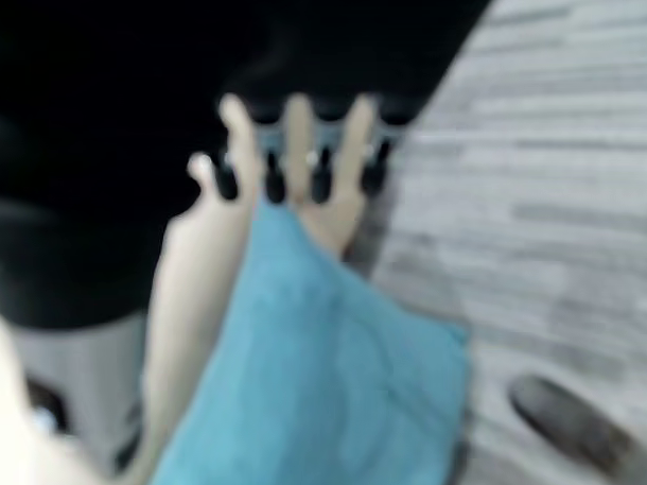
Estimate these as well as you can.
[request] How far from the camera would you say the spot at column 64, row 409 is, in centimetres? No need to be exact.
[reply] I'd say 8cm.
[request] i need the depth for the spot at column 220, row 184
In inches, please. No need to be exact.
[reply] Looks like 6in.
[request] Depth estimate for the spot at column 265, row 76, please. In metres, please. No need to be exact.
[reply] Roughly 0.07m.
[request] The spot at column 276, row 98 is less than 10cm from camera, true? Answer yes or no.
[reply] Yes.
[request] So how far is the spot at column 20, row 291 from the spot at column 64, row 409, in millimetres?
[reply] It's about 38mm.
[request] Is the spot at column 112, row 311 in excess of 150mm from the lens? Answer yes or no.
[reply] No.
